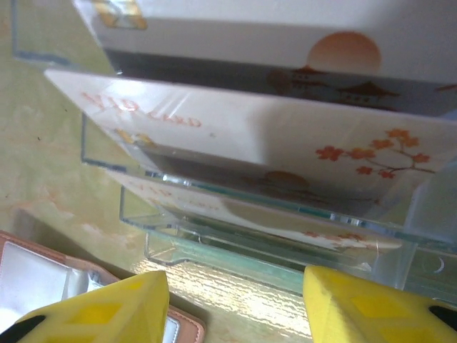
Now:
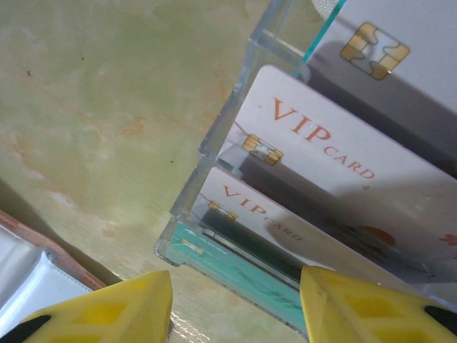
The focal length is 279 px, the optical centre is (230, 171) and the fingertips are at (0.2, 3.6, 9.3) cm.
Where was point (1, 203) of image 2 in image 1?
[51, 243]
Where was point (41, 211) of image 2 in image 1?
[80, 242]
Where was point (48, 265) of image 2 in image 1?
[94, 284]
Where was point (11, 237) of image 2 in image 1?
[63, 268]
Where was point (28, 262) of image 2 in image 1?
[82, 285]
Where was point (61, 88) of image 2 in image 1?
[60, 141]
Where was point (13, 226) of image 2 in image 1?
[63, 259]
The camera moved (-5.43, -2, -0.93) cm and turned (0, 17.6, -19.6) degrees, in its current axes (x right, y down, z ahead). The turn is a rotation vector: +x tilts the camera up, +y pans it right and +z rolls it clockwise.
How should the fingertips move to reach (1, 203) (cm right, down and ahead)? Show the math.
Match in image 1: (51, 243)
Lens distortion: small
With the camera's turn undone = (51, 243) rotated by (0, -17.6, 19.6) degrees = (-126, 163)
Shift in x = -126 - 1 = -127 px
Pixels from centre = -126 - 230 = -356 px
Depth = (focal length · move right - pixels from centre · move ahead) / shift = (279 · (-5.43) - (-356) · (-0.93)) / (-127) = (-1514.97 - 331.08) / (-127) = -1846.05 / (-127) = 14.5 cm
Right of the camera ≈ -12.1 cm
Down from the camera ≈ 1.7 cm
From the fingertips = (right, down, depth) - fingertips = (-12.1, 1.7, 14.5) - (0.2, 3.6, 9.3) = (-12.3, -1.9, 5.2) cm
If I closed now, would that point be between the fingertips? no
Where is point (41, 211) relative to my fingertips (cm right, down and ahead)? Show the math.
Match in image 1: (80, 242)
Lens distortion: small
With the camera's turn undone = (80, 242) rotated by (0, -17.6, 19.6) degrees = (-78, 175)
Shift in x = -78 - 41 = -119 px
Pixels from centre = -78 - 230 = -308 px
Depth = (focal length · move right - pixels from centre · move ahead) / shift = (279 · (-5.43) - (-308) · (-0.93)) / (-119) = (-1514.97 - 286.44) / (-119) = -1801.41 / (-119) = 15.1 cm
Right of the camera ≈ -10.4 cm
Down from the camera ≈ 2.2 cm
From the fingertips = (right, down, depth) - fingertips = (-10.4, 2.2, 15.1) - (0.2, 3.6, 9.3) = (-10.6, -1.4, 5.8) cm
If I closed now, would that point be between the fingertips? no
